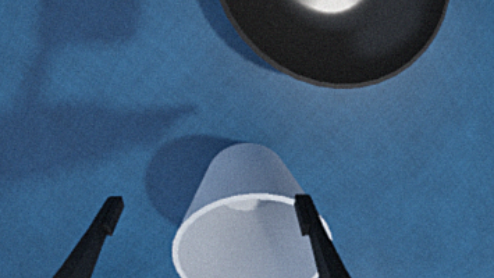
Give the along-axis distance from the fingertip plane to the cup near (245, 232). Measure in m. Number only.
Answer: 0.091
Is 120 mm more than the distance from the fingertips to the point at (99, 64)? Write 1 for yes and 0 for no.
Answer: 0
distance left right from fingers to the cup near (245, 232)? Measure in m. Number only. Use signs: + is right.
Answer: 0.020
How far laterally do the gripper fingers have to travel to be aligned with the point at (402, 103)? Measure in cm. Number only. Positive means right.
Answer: 14.7
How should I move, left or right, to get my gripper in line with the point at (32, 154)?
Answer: left
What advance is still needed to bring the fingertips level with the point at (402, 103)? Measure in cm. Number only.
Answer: 12.5
